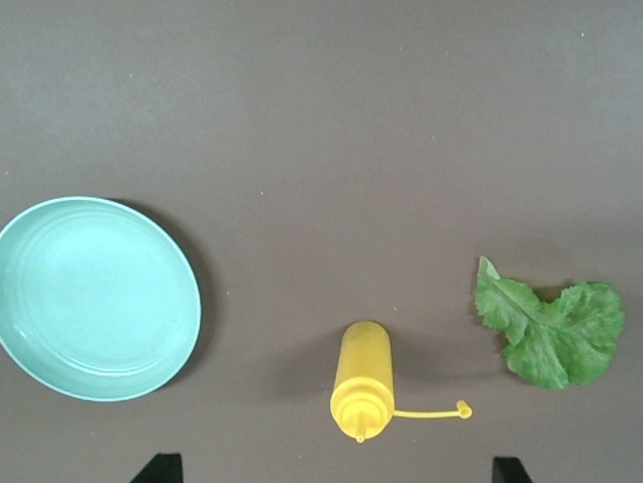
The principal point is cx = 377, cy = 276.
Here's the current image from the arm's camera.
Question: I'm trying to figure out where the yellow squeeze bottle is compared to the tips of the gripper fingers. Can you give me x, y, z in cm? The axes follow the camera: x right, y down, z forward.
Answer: (0.1, 2.7, 21.5)

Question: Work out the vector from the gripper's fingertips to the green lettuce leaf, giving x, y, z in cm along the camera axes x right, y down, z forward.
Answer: (19.0, 1.1, 35.2)

